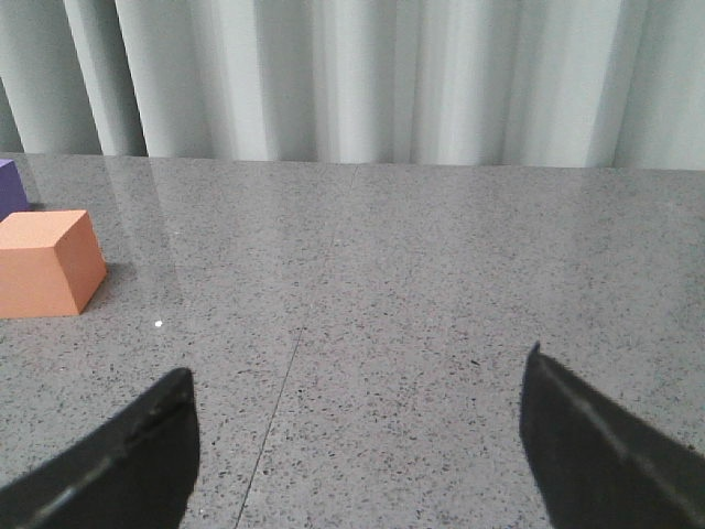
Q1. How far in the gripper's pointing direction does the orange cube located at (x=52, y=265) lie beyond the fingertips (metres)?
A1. 0.269 m

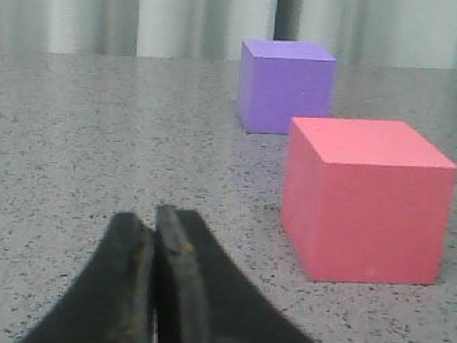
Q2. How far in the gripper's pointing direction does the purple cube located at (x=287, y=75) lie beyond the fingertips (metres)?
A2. 0.358 m

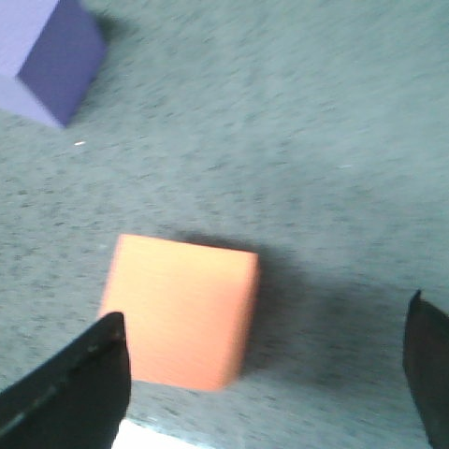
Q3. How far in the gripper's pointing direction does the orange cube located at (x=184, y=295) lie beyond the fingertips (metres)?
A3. 0.068 m

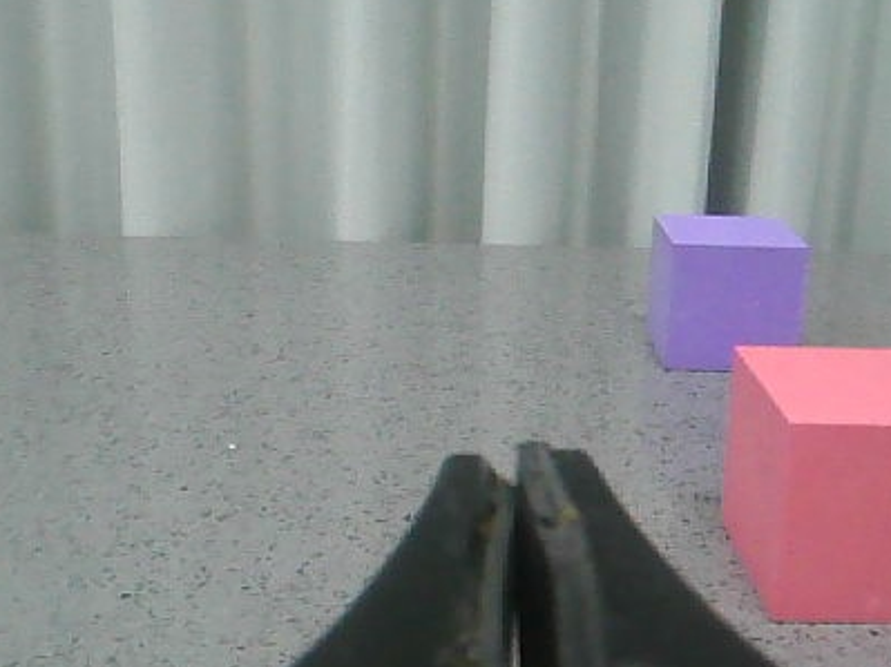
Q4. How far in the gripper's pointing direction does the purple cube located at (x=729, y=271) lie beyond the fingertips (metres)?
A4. 0.355 m

